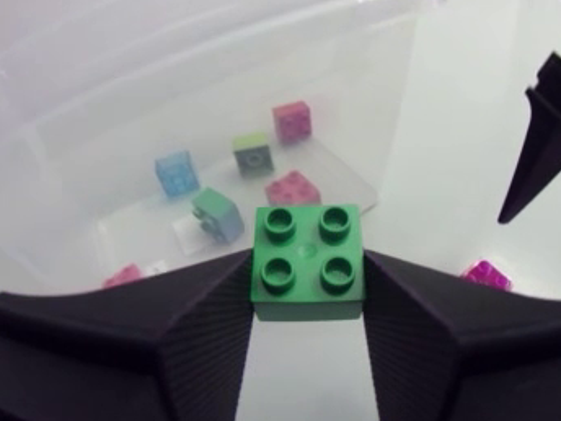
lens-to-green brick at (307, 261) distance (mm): 103
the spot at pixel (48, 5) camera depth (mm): 390
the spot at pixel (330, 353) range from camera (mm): 220
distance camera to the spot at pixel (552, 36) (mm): 455
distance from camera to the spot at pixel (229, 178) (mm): 188
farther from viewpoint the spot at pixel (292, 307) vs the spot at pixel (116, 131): spot at pixel (116, 131)
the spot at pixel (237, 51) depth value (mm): 127
